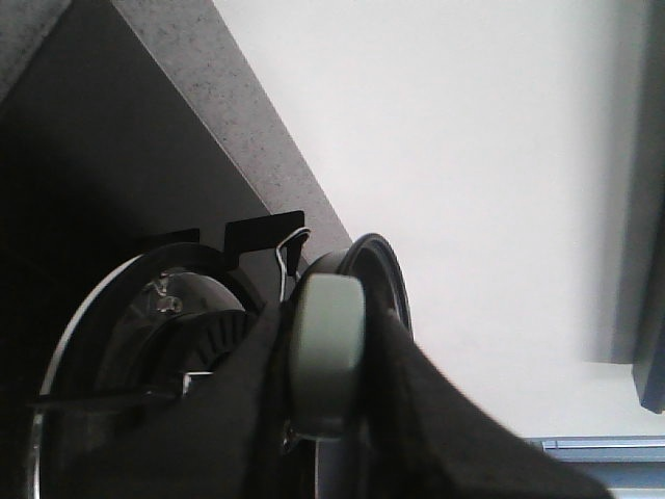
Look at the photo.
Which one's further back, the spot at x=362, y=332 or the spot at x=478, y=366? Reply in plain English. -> Between the spot at x=478, y=366 and the spot at x=362, y=332, the one that lies farther from the camera is the spot at x=478, y=366.
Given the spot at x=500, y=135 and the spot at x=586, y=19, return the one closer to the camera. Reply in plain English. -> Looking at the spot at x=500, y=135 and the spot at x=586, y=19, the camera sits closer to the spot at x=586, y=19.
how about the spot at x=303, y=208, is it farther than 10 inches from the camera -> Yes
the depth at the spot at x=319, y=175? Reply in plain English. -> From where the picture was taken, the spot at x=319, y=175 is about 19.7 inches away.
